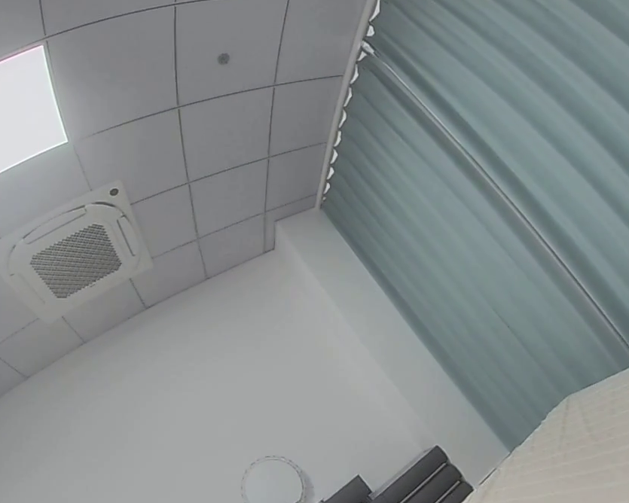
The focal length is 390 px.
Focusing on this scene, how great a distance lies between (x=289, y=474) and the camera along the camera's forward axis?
111.72 inches

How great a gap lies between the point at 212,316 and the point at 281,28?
93.16 inches

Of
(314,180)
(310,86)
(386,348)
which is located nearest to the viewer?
(310,86)

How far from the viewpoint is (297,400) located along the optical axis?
3.199 meters

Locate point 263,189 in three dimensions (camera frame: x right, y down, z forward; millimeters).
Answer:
(-416, -495, 3328)

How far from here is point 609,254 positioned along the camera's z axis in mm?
1469

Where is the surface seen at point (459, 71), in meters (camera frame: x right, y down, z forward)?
(0.694, -0.990, 1.963)

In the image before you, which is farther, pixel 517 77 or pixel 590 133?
pixel 517 77

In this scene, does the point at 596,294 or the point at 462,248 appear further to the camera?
the point at 462,248

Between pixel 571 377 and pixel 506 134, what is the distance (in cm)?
145.0

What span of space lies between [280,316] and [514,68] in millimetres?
2734

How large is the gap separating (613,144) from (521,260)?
84.3cm

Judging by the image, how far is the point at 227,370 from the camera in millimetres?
3353

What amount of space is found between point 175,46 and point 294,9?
0.667 metres

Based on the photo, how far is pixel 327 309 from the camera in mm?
3434

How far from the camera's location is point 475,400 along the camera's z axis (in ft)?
9.151

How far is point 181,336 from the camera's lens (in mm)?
3518

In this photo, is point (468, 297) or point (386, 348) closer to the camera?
point (468, 297)

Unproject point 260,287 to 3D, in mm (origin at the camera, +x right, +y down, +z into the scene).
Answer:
(-507, 320, 3804)

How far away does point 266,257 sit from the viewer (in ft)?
13.069

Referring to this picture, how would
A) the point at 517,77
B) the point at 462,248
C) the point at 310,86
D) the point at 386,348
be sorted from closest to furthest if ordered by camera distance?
1. the point at 517,77
2. the point at 462,248
3. the point at 310,86
4. the point at 386,348

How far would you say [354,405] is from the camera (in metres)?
3.171

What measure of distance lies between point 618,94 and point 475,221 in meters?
1.107
